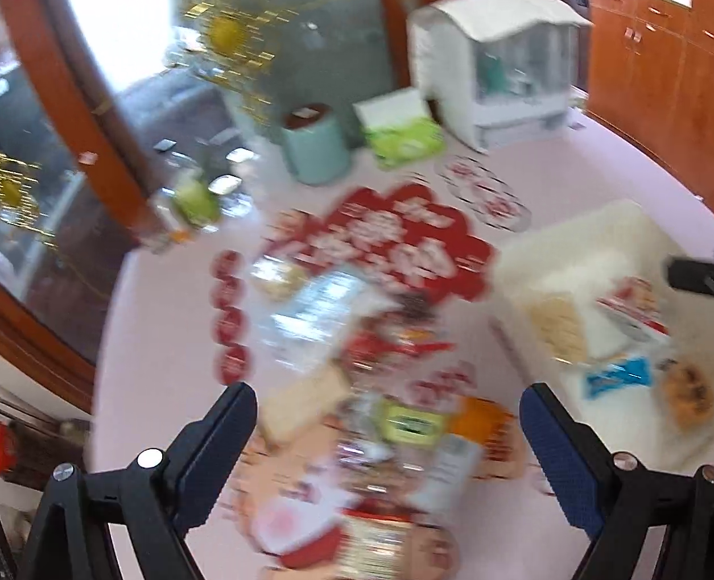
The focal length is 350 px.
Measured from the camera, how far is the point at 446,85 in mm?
544

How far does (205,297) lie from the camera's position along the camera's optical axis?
1.758 ft

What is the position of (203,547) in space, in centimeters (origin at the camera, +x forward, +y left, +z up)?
(29.5, 18.5, -29.6)

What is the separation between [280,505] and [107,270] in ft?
5.52

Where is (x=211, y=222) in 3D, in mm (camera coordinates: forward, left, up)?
(644, 290, 134)

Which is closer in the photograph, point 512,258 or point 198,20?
point 512,258

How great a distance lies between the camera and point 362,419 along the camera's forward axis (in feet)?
1.11

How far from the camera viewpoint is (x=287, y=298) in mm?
462

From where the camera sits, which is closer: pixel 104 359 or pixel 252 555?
pixel 252 555

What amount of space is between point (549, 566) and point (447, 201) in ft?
1.69

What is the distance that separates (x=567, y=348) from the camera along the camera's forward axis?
313mm

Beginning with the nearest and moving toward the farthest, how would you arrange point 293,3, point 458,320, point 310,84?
point 458,320
point 293,3
point 310,84

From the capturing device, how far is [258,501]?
0.32 m

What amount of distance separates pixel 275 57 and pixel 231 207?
0.31 m

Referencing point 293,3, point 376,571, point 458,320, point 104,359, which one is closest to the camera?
point 376,571

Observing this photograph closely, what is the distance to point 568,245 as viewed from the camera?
367 millimetres

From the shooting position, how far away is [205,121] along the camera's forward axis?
0.59 meters

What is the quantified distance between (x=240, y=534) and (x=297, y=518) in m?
0.07

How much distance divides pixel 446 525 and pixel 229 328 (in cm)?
38.0

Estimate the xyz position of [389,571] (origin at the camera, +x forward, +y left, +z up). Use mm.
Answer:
(242, -24, -257)

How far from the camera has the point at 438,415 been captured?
1.067 ft

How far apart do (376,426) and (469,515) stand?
0.428 ft

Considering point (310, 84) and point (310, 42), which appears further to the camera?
point (310, 84)
